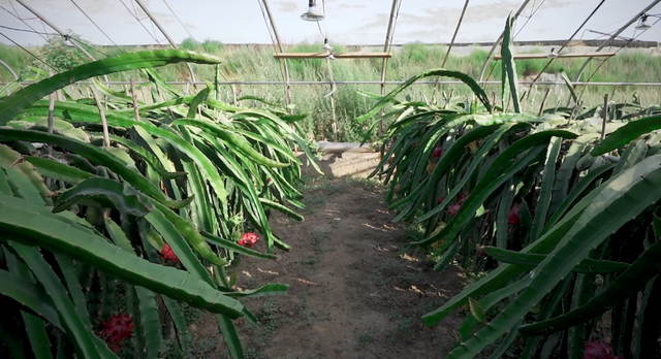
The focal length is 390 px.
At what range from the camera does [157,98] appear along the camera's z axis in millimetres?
2096

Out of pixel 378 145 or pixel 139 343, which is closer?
pixel 139 343

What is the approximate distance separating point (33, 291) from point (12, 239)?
10 cm

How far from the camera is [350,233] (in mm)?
2672

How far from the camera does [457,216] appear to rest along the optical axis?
112 cm

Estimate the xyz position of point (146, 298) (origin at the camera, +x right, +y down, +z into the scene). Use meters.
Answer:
(-0.32, 0.21, 0.67)

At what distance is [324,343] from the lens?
1555 millimetres

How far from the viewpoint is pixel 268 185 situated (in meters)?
2.37

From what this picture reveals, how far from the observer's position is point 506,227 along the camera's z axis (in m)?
1.14

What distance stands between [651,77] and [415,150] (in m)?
9.51

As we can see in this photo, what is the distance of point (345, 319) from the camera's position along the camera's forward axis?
171 cm

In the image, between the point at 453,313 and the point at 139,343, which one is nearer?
the point at 139,343

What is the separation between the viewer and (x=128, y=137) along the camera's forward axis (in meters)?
1.36

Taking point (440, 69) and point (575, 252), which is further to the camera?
point (440, 69)

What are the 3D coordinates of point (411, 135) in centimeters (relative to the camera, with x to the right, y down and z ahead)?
(52, -28, 251)

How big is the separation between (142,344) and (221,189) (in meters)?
0.63

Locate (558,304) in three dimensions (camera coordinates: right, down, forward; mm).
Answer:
(490, 270, 840)

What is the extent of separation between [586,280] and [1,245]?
0.97m

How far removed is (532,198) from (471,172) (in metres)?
0.21

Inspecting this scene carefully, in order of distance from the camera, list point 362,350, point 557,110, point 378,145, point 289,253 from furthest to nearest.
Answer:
point 378,145, point 289,253, point 557,110, point 362,350

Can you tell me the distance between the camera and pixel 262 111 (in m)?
2.41

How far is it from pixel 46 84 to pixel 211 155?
0.87 metres

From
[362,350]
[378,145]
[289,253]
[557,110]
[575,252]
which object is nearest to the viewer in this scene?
[575,252]
